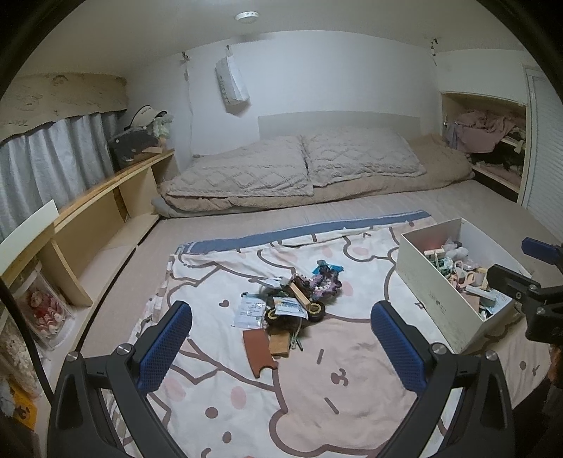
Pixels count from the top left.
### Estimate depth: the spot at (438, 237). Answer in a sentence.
It's roughly 49.5 cm from the lens.

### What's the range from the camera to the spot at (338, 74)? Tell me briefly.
100.2 cm or so.

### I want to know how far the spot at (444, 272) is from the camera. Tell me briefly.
Maybe 39.1 cm.

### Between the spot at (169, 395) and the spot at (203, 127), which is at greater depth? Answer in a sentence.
It's the spot at (203, 127).

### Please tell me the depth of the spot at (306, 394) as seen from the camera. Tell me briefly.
29.9 cm, roughly.

